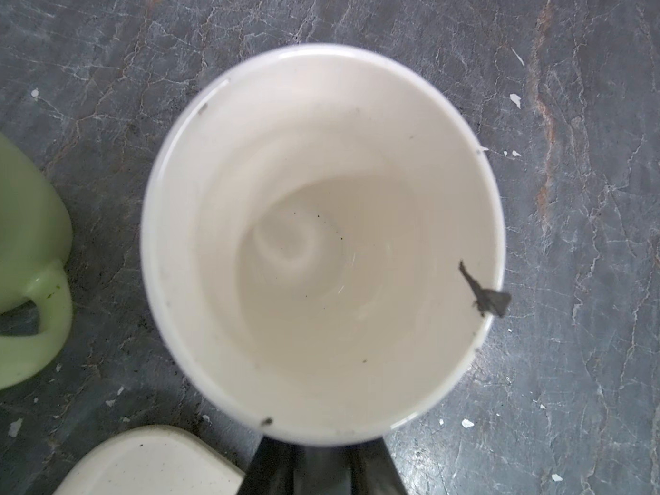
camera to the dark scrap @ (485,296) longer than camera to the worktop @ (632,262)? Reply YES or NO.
NO
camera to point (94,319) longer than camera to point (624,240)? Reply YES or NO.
NO
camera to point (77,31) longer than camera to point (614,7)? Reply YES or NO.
NO
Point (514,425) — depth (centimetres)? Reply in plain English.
The camera sees point (514,425) at a depth of 17.9 cm.
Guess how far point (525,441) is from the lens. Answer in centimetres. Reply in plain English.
The camera sees point (525,441) at a depth of 17.9 cm.
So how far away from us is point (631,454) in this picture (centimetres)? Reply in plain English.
The range from the camera to point (631,454) is 19.0 cm.
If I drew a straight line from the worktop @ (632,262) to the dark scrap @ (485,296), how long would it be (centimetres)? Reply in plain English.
A string stretched from the worktop @ (632,262) to the dark scrap @ (485,296) would measure 21.3 cm.
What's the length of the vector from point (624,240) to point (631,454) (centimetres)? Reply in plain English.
distance from point (624,240) to point (631,454) is roughly 11.9 cm
